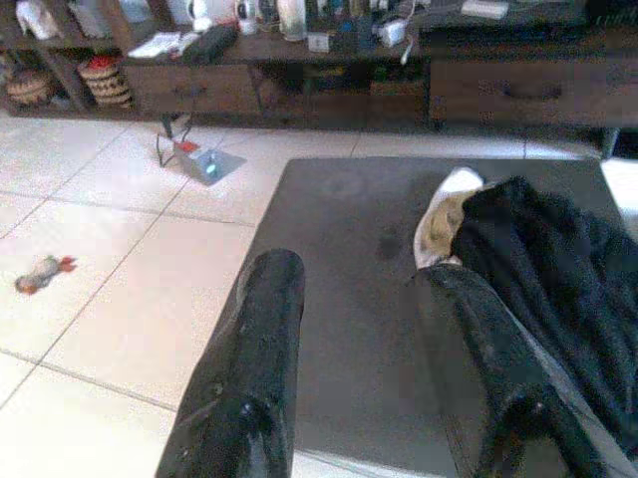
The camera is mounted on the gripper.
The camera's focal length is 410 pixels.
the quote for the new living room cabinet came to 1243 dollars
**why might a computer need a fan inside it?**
a fan moves hot air away so the parts don't overheat.

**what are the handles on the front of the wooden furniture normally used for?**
they're used to pull the drawers open.

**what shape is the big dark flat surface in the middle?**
roughly rectangular

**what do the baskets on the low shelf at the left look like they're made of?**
woven natural fibre, like straw

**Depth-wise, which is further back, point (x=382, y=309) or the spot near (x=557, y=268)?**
point (x=382, y=309)

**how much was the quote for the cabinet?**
it was 1243 dollars.

